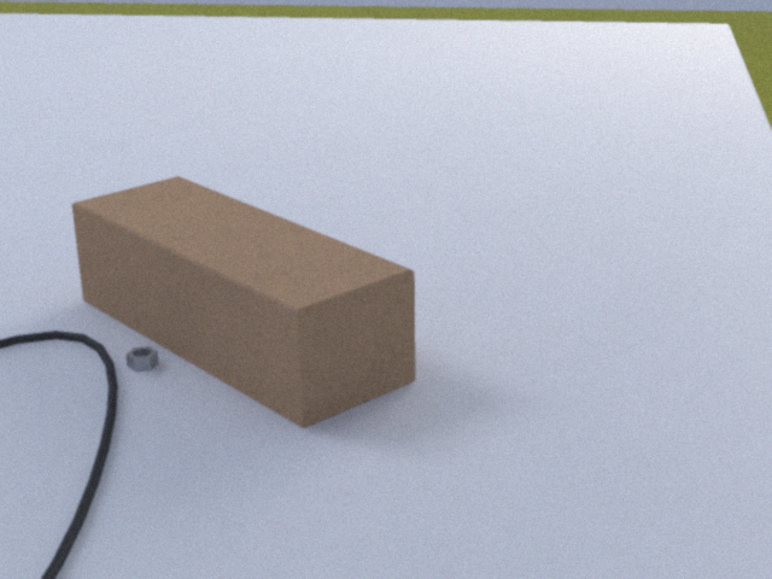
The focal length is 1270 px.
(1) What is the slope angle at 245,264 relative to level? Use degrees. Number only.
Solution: 0
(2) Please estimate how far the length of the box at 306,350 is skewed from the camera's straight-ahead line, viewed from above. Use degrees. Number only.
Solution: 41
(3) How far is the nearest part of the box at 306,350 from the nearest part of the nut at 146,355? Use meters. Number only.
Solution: 0.008
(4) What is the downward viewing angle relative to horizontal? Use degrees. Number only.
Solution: 23
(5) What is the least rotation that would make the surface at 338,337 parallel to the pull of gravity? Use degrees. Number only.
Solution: 0
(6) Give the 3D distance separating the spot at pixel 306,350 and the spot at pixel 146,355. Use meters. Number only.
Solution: 0.082
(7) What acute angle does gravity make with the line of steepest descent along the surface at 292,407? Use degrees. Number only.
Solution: 0
